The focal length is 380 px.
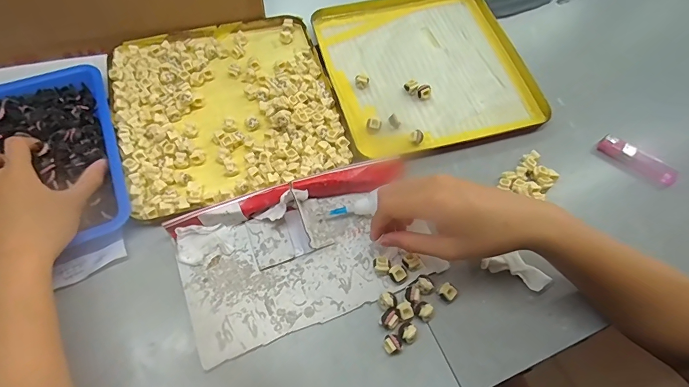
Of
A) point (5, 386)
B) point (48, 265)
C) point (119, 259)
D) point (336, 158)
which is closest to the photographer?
point (5, 386)

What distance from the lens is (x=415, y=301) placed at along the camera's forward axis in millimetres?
340

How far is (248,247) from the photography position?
14.13 inches

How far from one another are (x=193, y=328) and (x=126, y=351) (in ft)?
0.181

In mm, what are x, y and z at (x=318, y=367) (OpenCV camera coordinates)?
(-23, 149, 319)

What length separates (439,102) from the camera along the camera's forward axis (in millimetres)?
458

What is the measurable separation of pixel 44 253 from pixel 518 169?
446 millimetres

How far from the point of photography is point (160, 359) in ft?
1.010

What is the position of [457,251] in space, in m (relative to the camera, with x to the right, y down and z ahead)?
(0.090, 0.047, 0.302)

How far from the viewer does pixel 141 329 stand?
12.54 inches

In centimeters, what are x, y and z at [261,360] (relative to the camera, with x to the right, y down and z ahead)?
(-7.1, 14.2, 31.6)

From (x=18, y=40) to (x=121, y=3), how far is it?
130 millimetres

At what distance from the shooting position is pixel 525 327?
346 mm

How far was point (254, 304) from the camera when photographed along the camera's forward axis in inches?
13.26

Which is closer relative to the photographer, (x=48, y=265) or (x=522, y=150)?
(x=48, y=265)

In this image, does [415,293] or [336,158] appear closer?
[415,293]

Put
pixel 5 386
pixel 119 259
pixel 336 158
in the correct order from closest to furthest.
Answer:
pixel 5 386 < pixel 119 259 < pixel 336 158

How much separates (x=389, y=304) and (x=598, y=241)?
178 millimetres

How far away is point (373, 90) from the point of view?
0.457 meters

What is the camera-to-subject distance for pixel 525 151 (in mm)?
436

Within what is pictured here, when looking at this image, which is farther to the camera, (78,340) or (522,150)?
(522,150)

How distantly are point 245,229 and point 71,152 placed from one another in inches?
7.52

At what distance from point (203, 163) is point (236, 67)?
0.429 feet
